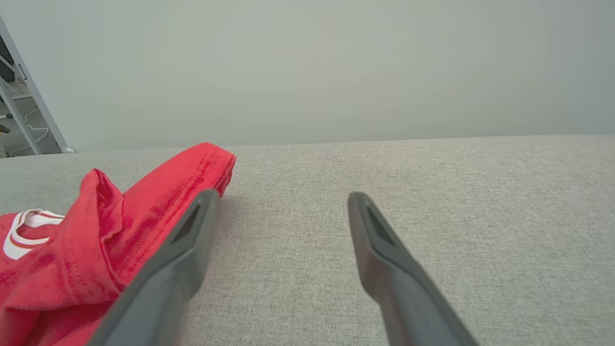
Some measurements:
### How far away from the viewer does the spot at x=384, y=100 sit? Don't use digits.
Fifty-eight centimetres.

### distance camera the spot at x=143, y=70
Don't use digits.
Sixty-one centimetres.

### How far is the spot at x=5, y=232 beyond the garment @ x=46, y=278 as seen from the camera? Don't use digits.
Thirteen centimetres.

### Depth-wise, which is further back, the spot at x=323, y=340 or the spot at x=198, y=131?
The spot at x=198, y=131.

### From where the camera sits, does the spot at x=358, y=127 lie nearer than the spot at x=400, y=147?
No.

